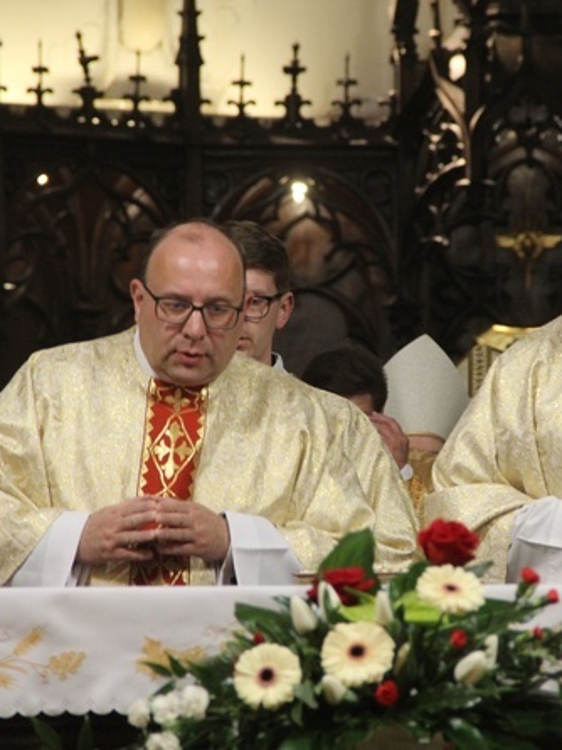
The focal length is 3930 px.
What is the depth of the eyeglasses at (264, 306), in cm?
1060.6
